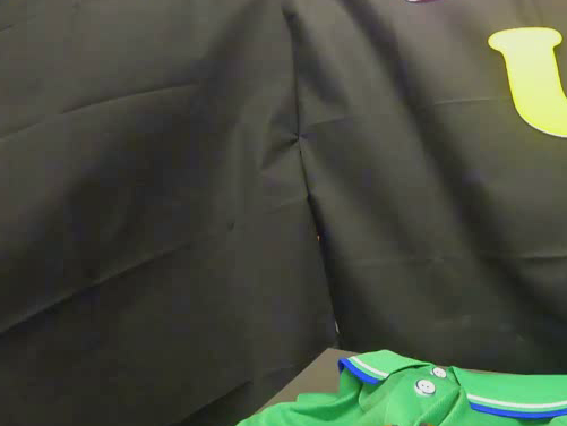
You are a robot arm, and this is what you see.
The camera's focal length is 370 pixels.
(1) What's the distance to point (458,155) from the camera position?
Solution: 73.2 cm
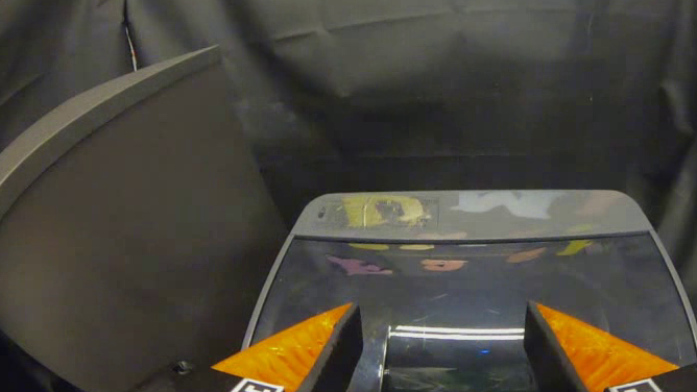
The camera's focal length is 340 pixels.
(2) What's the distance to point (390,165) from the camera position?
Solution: 90.6 cm
